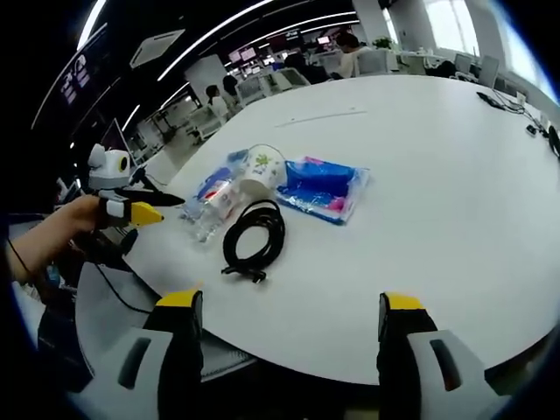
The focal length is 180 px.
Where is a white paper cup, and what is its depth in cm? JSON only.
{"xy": [265, 165], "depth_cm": 31.3}
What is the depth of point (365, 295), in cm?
16.6
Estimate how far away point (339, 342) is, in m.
0.143
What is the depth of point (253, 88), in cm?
254.0
